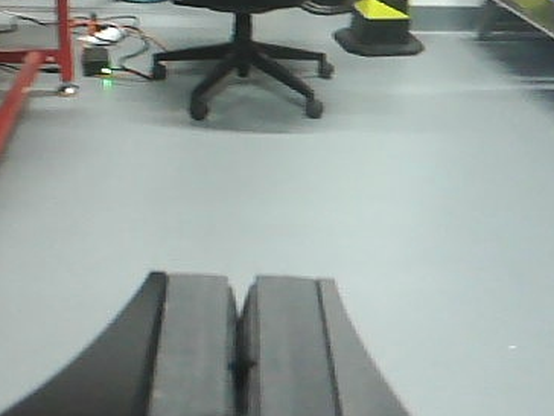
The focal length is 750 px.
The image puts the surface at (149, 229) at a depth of 6 feet.
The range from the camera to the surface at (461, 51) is 10 feet.
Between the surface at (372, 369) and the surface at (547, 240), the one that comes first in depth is the surface at (372, 369).
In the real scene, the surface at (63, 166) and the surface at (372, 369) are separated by 7 feet, point to point.
